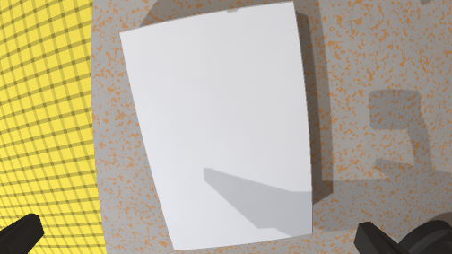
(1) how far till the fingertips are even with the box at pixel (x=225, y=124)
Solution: 10.3 cm
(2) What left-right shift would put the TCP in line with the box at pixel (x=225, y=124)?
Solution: Right 1.0 cm
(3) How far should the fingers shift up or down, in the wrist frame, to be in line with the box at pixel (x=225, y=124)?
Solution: Up 0.8 cm
